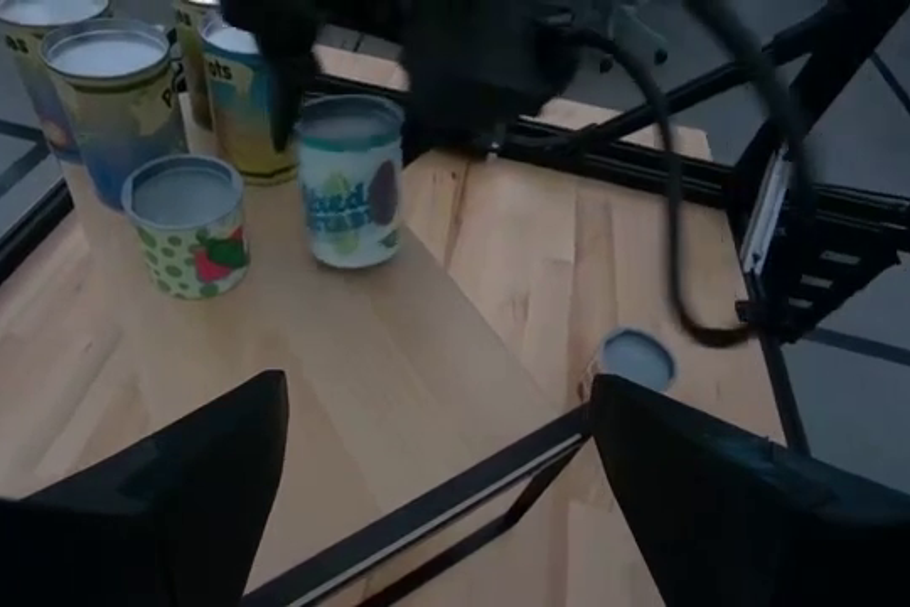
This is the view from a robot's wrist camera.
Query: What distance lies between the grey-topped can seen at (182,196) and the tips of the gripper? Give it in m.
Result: It's 0.248 m.
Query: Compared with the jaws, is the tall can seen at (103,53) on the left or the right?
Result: Looks like left.
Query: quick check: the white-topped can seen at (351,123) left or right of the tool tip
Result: The white-topped can seen at (351,123)? left.
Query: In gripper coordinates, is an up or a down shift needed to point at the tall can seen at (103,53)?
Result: To aim directly at the tall can seen at (103,53), the end effector must shift, in its own frame, up.
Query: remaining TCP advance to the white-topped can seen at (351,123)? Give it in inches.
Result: Approximately 9.0 in.
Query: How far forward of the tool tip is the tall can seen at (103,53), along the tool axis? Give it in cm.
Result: About 23.6 cm along the axis.
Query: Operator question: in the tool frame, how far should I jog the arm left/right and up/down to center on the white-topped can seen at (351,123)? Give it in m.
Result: The gripper should go 0.039 m to the left and 0.049 m up.
